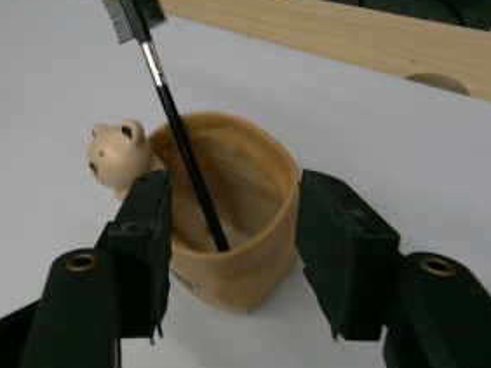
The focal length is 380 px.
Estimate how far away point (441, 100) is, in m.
0.244
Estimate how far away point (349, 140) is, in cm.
24.4
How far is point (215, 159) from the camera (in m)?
0.198
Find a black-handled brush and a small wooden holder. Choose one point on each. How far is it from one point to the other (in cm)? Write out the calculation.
Black-handled brush: at (129, 0), depth ≈ 15.0 cm
Small wooden holder: at (248, 166), depth ≈ 19.1 cm
Gap in the image plane ≈ 8.4 cm
Depth gap = 19.1 - 15.0 = 4.1 cm
Total distance = √(gap in the image plane² + depth gap²) = √(8.4² + 4.1²) = 9.3 cm
